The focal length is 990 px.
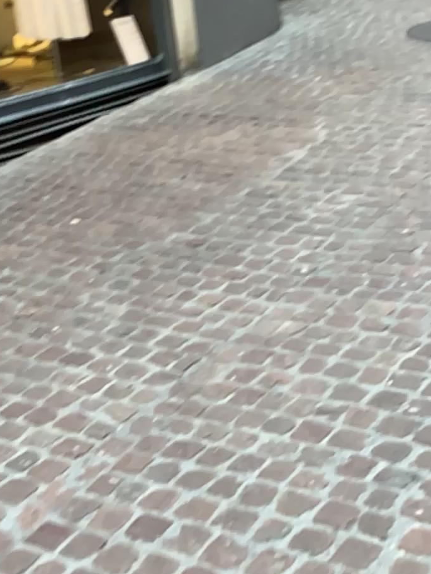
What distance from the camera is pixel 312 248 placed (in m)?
3.86

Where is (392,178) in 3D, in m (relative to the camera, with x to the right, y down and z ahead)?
(0.80, -0.49, 4.44)

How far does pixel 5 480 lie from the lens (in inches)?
105

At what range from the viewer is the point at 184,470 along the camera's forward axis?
2573mm

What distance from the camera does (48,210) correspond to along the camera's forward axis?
4.72 m

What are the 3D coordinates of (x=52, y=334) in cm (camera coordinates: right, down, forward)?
(-56, 16, 348)

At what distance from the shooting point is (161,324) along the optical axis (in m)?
3.43

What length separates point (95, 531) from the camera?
2.39 m

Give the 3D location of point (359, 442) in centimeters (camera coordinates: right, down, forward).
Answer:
(38, 41, 257)

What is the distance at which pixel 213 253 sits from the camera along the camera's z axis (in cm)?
397

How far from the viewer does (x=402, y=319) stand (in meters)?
3.19

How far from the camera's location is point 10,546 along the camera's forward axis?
2383mm
